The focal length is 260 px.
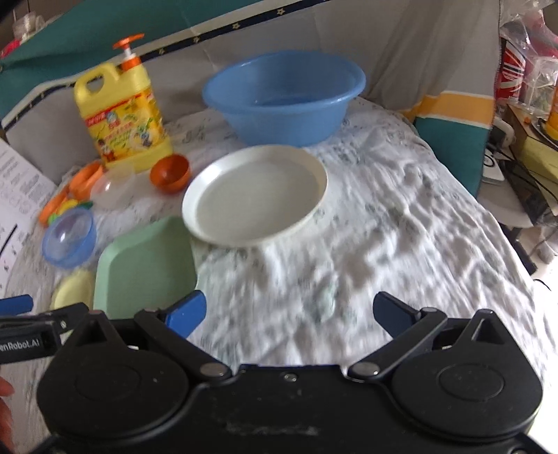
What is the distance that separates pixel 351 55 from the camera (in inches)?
17.45

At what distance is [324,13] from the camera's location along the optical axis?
0.379 metres

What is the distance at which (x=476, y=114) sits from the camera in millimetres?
317

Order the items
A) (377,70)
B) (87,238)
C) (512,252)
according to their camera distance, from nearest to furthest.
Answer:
(512,252) < (87,238) < (377,70)

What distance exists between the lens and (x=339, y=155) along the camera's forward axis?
38.5 cm

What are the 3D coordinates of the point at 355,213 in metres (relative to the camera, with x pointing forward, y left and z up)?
(0.292, -0.077, 0.019)

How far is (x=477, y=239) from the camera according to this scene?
0.749ft

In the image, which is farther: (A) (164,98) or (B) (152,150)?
(A) (164,98)

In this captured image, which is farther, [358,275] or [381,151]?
[381,151]

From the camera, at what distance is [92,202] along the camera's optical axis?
0.386 meters

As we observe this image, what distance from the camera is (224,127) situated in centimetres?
50.5

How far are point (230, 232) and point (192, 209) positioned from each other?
0.078 meters

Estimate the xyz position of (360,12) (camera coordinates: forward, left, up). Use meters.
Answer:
(0.368, -0.142, 0.438)

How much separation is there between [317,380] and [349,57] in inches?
22.58

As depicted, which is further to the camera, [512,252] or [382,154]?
[382,154]

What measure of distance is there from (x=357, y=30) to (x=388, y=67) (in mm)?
106

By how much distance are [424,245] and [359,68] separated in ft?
1.113

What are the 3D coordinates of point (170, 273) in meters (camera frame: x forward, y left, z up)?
(0.277, 0.139, -0.050)

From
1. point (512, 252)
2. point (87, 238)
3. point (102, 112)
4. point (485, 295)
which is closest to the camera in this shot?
point (485, 295)

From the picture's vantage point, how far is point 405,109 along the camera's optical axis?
49.0cm

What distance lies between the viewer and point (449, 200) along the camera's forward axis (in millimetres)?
280

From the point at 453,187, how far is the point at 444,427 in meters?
0.344

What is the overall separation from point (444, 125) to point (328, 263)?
14.41 inches
